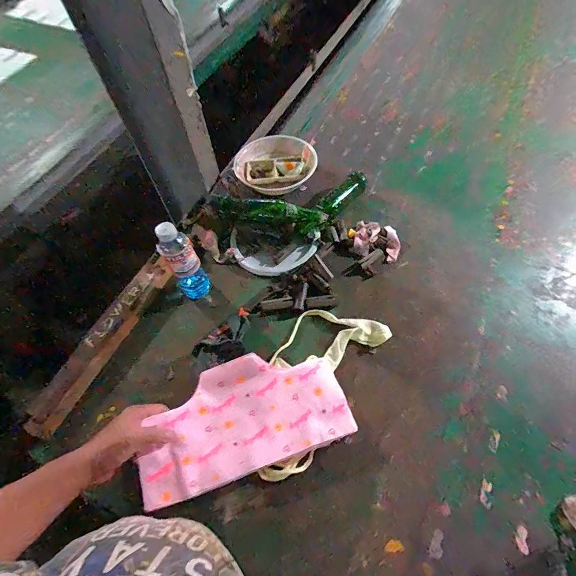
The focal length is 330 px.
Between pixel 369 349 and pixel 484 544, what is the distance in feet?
1.015

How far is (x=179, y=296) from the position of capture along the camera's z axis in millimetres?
688

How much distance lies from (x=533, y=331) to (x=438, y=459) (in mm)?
300

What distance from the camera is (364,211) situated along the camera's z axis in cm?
75.4

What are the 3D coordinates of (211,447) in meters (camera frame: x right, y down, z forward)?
(-0.119, 0.245, 0.505)

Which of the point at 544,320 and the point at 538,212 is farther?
the point at 538,212

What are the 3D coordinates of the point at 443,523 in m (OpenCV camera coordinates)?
(0.220, 0.333, 0.463)

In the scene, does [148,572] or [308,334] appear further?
[308,334]

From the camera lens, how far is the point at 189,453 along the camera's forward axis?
0.495 metres

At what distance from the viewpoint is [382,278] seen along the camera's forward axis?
683 millimetres

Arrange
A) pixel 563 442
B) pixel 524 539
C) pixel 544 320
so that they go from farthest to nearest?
1. pixel 544 320
2. pixel 563 442
3. pixel 524 539

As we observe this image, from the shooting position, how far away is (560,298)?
0.630 meters

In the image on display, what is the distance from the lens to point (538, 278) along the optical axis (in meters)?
0.649

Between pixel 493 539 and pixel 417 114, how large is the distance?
983 millimetres

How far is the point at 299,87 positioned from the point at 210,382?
98.8 cm

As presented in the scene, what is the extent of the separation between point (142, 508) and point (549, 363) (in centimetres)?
69.5

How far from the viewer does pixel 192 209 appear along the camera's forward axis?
788mm

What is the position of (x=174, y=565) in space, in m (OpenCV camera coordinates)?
(-0.111, 0.273, 0.320)

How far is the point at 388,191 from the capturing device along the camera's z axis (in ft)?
2.599

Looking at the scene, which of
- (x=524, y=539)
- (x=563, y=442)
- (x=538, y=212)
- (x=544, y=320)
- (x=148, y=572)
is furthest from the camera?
(x=538, y=212)

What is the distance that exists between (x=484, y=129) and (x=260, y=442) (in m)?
0.963

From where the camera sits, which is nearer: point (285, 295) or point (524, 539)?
point (524, 539)

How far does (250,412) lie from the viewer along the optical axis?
0.533 meters
